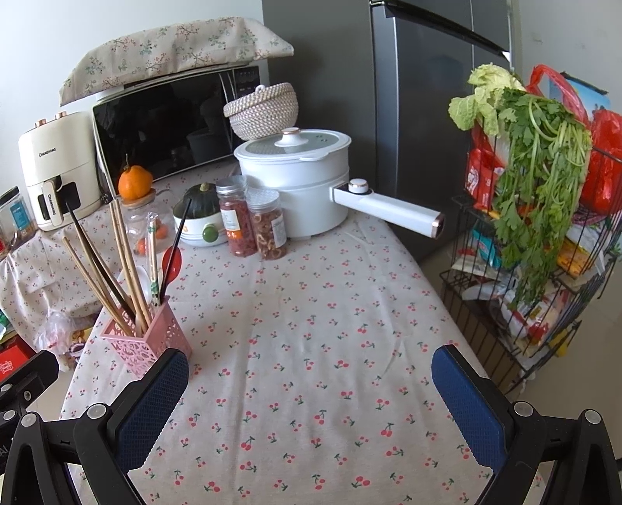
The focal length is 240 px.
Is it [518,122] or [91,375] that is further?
[91,375]

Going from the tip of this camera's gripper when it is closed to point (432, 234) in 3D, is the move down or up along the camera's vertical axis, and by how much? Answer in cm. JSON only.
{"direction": "up", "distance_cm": 7.9}

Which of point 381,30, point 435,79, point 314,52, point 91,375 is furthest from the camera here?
point 314,52

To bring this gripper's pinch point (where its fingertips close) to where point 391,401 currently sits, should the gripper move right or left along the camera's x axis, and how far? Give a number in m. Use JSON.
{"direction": "right", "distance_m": 0.090}

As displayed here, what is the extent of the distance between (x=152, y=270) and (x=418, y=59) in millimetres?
728

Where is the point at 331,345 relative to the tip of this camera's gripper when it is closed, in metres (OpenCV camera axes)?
(0.025, 0.077, 0.244)

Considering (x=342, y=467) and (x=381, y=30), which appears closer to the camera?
(x=342, y=467)

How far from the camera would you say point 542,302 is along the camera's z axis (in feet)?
1.179

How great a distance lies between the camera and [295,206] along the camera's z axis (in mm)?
527

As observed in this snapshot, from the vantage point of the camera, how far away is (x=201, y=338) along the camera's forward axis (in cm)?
39.4

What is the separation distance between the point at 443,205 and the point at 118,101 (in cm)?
102.6

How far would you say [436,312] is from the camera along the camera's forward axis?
39.7 centimetres

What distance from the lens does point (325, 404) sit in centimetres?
30.0

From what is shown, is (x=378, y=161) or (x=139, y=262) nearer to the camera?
(x=139, y=262)

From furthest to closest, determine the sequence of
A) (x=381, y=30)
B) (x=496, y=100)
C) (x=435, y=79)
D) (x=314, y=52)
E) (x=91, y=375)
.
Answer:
(x=314, y=52) > (x=435, y=79) > (x=381, y=30) > (x=91, y=375) > (x=496, y=100)

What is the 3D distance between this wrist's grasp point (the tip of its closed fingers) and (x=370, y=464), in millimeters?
205

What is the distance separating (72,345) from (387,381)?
32.20 inches

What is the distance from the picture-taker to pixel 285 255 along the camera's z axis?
0.550 m

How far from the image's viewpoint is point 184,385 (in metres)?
0.102

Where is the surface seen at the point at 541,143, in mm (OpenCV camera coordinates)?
(244, -125, 213)

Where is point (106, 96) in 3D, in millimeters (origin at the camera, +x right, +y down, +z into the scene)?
(-482, -387, 459)

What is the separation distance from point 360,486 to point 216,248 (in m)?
0.512

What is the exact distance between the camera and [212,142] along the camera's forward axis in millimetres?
700

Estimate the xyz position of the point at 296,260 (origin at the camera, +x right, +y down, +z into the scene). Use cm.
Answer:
(-3.0, -0.1, 53.6)

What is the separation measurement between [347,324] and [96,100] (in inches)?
29.22

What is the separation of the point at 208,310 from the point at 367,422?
0.976 feet

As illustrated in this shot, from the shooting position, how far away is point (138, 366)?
0.990ft
